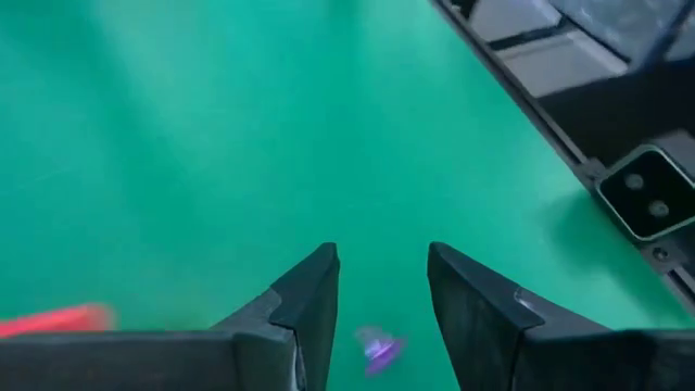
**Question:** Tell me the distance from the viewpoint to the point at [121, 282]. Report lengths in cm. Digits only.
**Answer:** 17.0

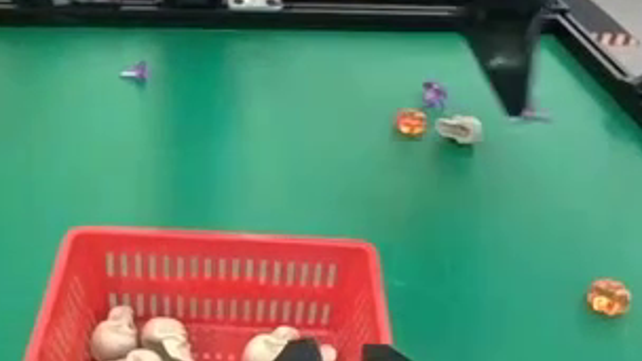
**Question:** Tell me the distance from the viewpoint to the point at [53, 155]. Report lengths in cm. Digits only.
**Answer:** 47.2

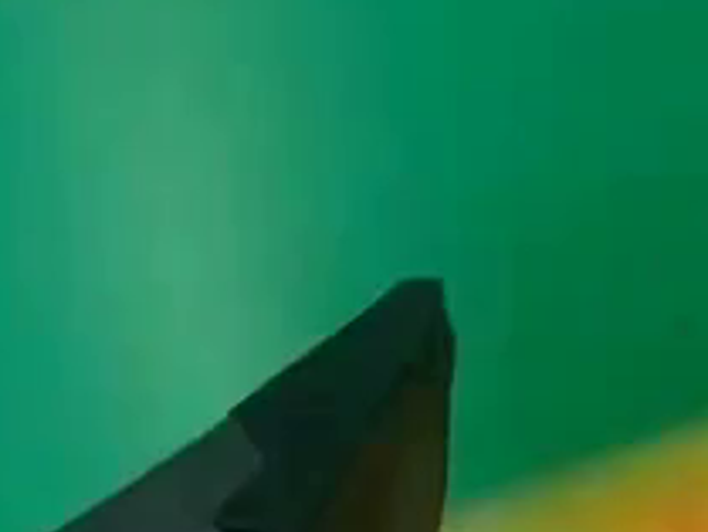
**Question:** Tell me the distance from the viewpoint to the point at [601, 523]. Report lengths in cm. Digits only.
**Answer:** 17.2

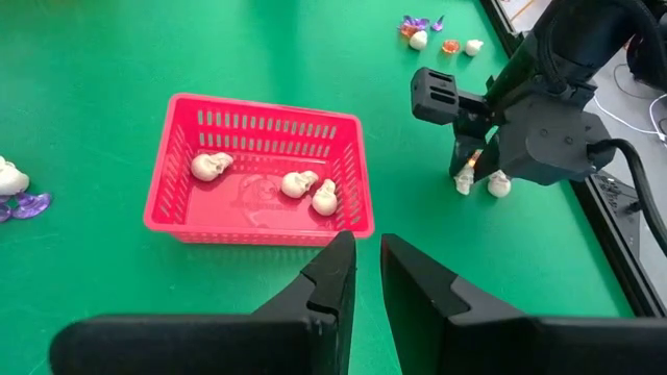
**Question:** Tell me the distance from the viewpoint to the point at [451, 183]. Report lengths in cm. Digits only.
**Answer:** 36.9

